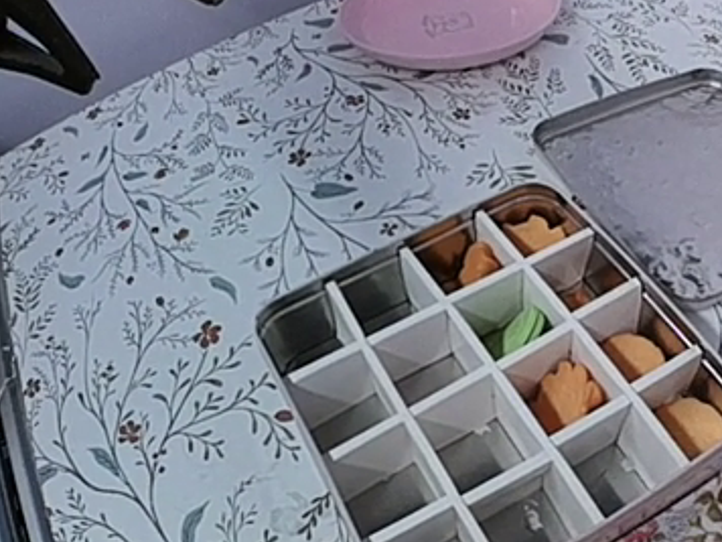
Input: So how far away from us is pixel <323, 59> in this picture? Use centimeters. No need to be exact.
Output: around 60 centimeters
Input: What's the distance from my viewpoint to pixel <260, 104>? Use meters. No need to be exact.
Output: around 0.57 meters
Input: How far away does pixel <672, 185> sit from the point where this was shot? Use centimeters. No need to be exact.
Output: around 42 centimeters
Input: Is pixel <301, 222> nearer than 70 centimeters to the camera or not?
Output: yes
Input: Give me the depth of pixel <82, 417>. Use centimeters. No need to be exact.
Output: around 40 centimeters
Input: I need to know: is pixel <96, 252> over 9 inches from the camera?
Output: yes
